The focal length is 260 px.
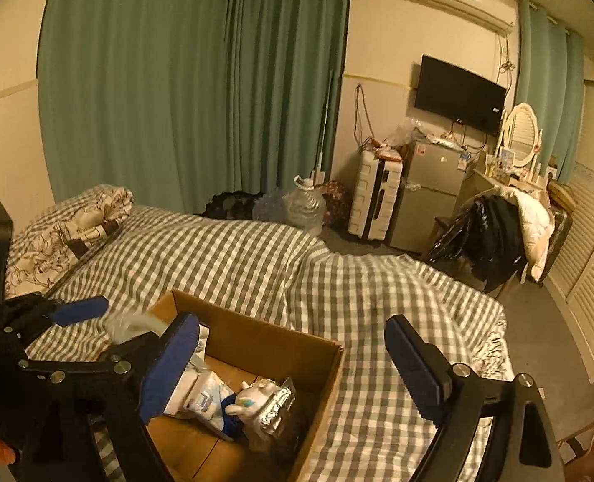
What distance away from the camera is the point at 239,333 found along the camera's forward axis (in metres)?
0.270

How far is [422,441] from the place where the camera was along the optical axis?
0.627 ft

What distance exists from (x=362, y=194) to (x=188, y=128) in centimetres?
125.5

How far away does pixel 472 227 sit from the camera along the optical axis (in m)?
0.926

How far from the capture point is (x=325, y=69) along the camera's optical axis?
1679 mm

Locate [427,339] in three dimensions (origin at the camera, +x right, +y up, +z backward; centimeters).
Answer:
(15.9, -11.9, -26.7)

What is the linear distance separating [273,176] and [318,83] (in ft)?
2.927

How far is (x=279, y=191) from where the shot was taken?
213.4 centimetres

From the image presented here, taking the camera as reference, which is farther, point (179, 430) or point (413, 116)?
point (413, 116)

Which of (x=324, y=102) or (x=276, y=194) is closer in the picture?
(x=324, y=102)

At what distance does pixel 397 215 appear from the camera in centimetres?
166.7

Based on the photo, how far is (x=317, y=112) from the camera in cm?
186.6

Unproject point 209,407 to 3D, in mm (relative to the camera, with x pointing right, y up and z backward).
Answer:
(-86, -166, -207)

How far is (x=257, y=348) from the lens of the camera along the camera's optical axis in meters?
0.270

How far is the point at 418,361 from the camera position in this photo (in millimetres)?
80

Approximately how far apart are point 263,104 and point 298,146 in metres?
0.464

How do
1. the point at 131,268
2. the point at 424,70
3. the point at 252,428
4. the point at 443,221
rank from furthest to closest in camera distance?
the point at 424,70 → the point at 443,221 → the point at 131,268 → the point at 252,428

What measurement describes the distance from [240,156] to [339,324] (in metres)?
2.095

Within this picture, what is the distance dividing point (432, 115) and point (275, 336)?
1.975 metres

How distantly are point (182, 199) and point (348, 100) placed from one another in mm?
1421

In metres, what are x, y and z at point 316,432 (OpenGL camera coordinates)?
(0.016, -0.150, -0.160)

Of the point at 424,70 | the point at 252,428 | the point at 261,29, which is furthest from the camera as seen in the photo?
the point at 261,29

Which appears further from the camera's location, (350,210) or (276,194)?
(276,194)
